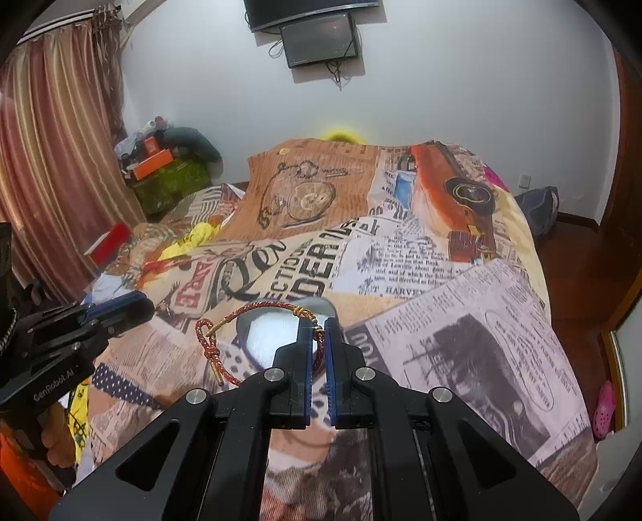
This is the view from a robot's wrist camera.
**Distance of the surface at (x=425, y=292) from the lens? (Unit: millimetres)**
Approx. 271 mm

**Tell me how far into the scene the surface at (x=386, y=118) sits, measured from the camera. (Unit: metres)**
Approx. 1.198 m

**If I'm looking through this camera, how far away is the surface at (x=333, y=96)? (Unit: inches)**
Approx. 46.9 in

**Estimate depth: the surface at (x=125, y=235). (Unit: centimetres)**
Approx. 103.0 cm

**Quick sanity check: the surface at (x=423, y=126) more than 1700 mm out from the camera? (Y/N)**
N

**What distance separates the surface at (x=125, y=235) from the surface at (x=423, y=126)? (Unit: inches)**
Approx. 69.1 in

